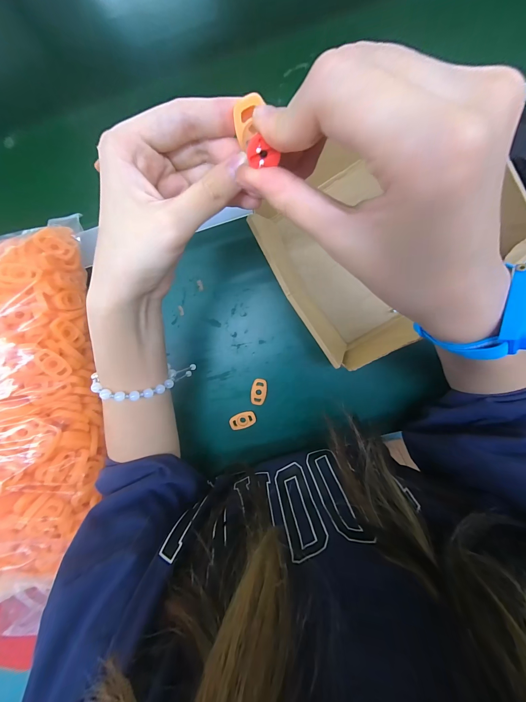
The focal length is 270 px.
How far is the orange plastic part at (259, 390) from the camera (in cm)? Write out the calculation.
Endpoints: (260, 378), (256, 405)
Actual size ≈ 3.4 cm
Apparent size = sqrt((260 - 256)^2 + (405 - 378)^2) = 27 px
Distance from the camera = focal length * actual size / apparent size = 270 * 3.4 / 27 = 34.0 cm
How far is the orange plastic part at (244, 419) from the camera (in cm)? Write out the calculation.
Endpoints: (229, 424), (256, 417)
Actual size ≈ 3.5 cm
Apparent size = sqrt((256 - 229)^2 + (424 - 417)^2) = 28 px
Distance from the camera = focal length * actual size / apparent size = 270 * 3.5 / 28 = 33.8 cm
